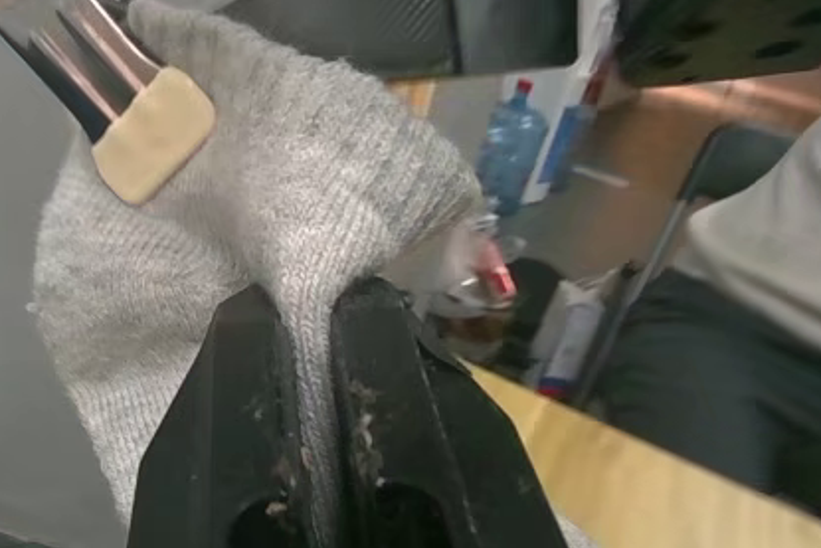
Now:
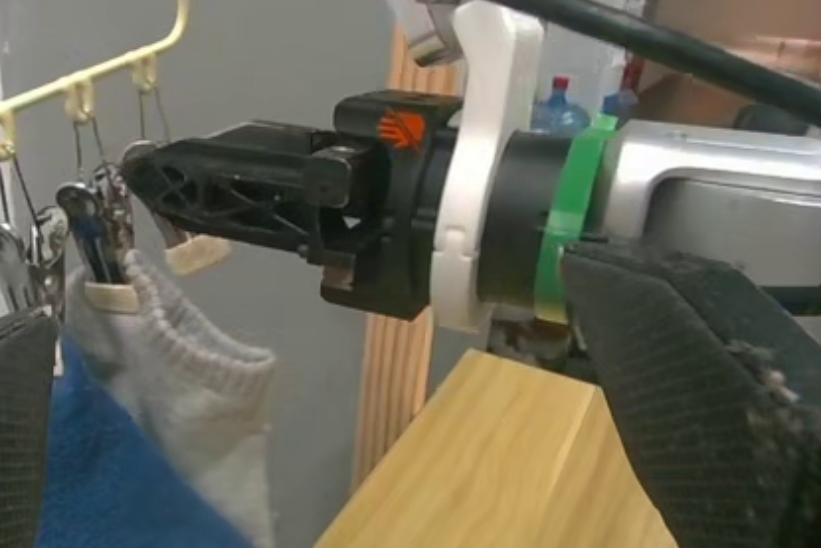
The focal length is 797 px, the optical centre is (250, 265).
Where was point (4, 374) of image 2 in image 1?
on the gripper
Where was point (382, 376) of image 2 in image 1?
hidden
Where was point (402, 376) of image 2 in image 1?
hidden
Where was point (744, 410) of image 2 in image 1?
on the gripper
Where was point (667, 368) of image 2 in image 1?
on the gripper
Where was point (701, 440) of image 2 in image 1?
on the gripper
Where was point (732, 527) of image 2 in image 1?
on the gripper
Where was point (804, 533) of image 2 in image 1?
on the gripper
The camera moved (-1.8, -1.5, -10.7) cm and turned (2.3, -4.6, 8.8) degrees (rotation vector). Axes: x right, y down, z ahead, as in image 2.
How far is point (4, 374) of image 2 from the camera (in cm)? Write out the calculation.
Match in image 1: it moves with the camera, so can't triangulate
Depth by eye ≈ 8.8 cm
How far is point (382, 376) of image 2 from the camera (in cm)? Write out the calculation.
Match in image 1: hidden, so can't triangulate
Depth by eye ≈ 60.4 cm
